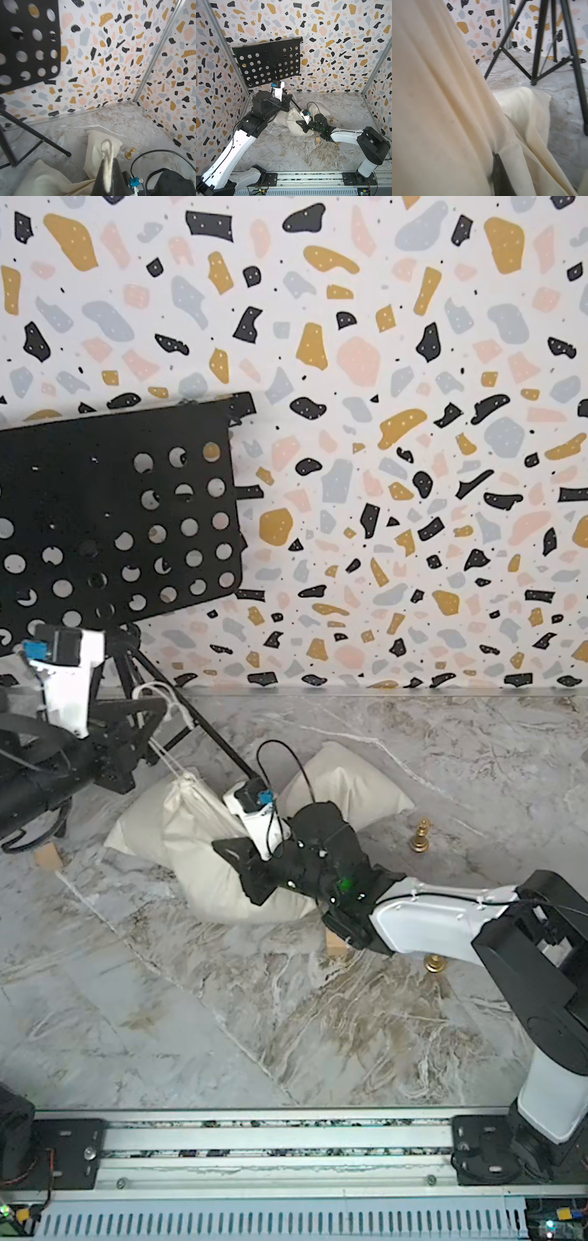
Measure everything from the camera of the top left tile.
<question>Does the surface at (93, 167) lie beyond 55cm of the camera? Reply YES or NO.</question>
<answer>NO</answer>
